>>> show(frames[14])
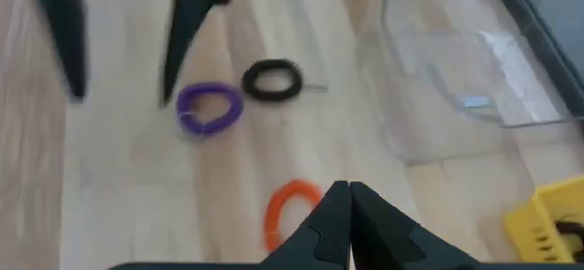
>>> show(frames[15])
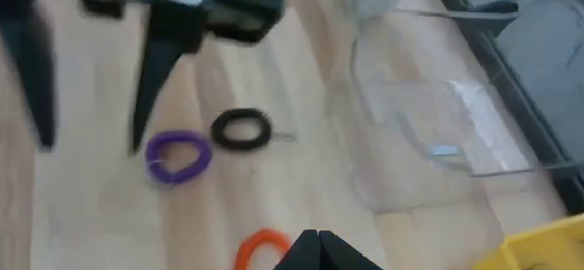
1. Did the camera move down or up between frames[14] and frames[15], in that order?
Up
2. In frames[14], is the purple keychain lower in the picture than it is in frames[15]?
No
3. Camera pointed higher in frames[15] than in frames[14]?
Yes
